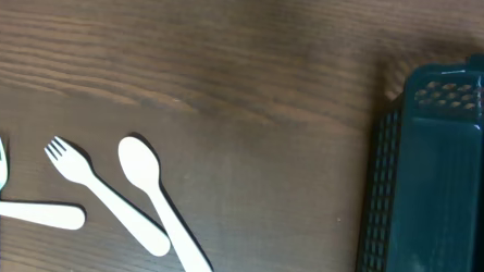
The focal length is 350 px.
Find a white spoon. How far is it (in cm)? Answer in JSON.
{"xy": [138, 160], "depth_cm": 34.5}
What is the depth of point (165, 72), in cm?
35.5
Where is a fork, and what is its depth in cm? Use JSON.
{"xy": [70, 162], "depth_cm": 34.9}
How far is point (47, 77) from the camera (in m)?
0.362
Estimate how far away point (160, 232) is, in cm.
34.2
